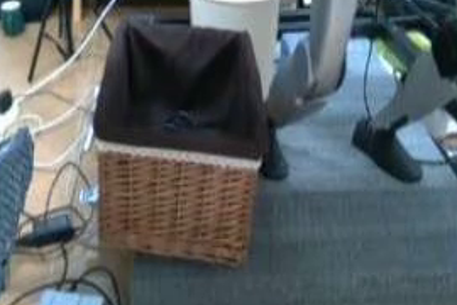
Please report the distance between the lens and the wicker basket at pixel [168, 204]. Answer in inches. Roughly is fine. 41 inches
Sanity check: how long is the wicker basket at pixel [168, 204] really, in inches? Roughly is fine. 11 inches
